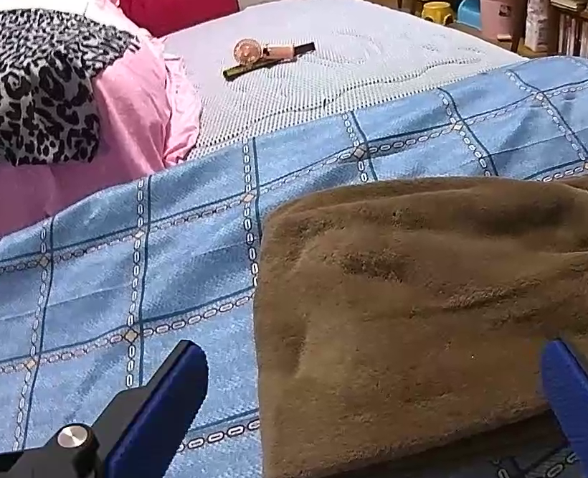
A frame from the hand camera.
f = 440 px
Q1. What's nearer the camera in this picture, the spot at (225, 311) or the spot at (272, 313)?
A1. It's the spot at (272, 313).

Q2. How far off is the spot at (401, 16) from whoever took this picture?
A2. Close to 1.645 m.

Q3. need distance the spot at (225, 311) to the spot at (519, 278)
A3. Looks like 0.254 m.

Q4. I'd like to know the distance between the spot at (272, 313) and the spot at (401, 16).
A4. They're about 1.718 m apart.

